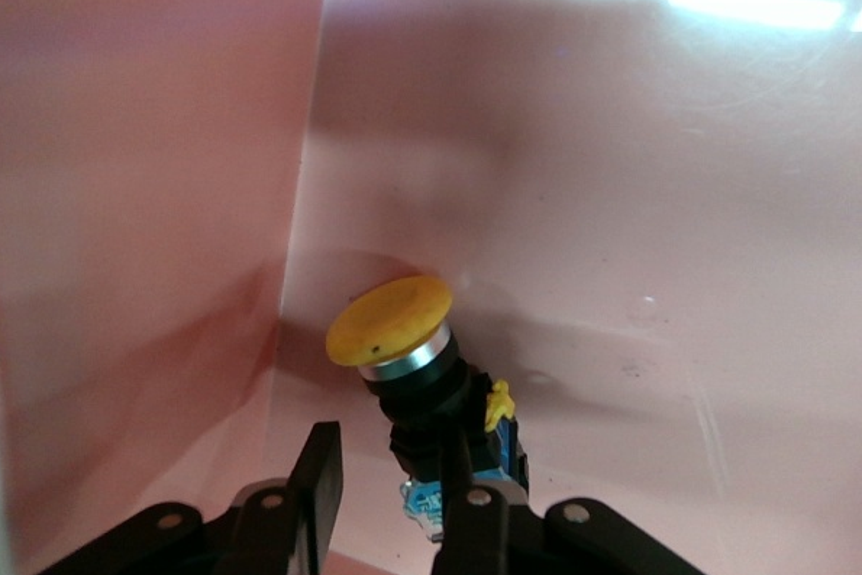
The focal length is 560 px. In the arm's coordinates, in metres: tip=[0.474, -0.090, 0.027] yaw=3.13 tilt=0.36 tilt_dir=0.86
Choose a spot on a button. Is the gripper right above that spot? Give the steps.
Button: pixel (415, 367)
Going straight down, the gripper lands at: (391, 449)
Offset right in the image ≈ 0.008 m
Offset up in the image ≈ 0.030 m
Image right, in the arm's axes = (cos(yaw), sin(yaw)) = (cos(3.13), sin(3.13)) = (-1.000, 0.012)
Image up, in the arm's axes = (-sin(yaw), cos(yaw)) = (-0.012, -1.000)
Move = offset right × image right + offset up × image up = 0.008 × (-1.000, 0.012) + 0.030 × (-0.012, -1.000) = (-0.008, -0.030) m
Goal = tip + move = (0.474, -0.090) + (-0.008, -0.030) = (0.466, -0.120) m
Length of the move = √((-0.008)² + (-0.030)²) = 0.031 m
Lined up (within 0.02 m)? 0.031 ≥ 0.02, so no
